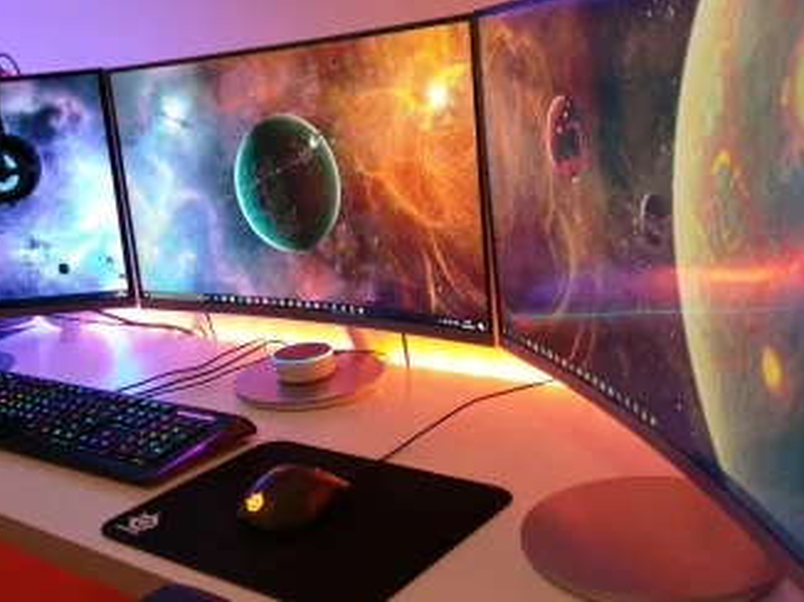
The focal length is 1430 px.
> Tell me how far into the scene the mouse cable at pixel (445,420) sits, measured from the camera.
approx. 166.0 cm
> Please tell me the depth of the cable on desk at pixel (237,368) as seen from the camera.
approx. 194.8 cm
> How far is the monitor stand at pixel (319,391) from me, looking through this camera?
approx. 177.1 cm
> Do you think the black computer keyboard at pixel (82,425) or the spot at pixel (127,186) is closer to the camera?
the black computer keyboard at pixel (82,425)
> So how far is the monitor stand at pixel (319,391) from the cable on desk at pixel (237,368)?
approx. 20.7 cm
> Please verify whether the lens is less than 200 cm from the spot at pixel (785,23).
yes
